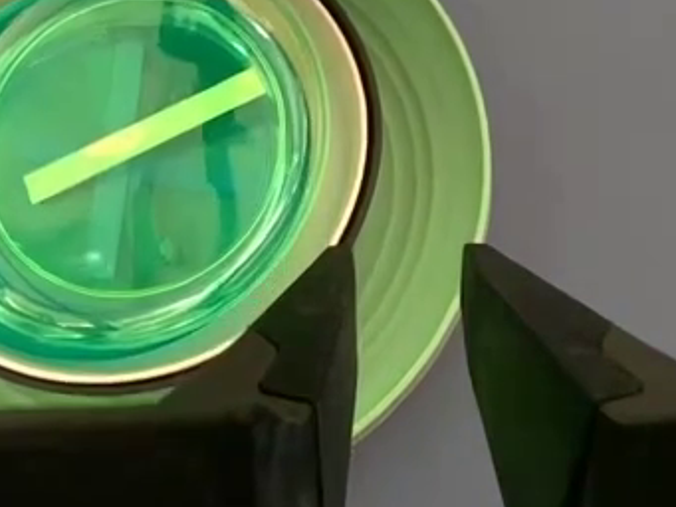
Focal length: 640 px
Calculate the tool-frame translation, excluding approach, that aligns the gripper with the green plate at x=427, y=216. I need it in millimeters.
right 23 and down 50
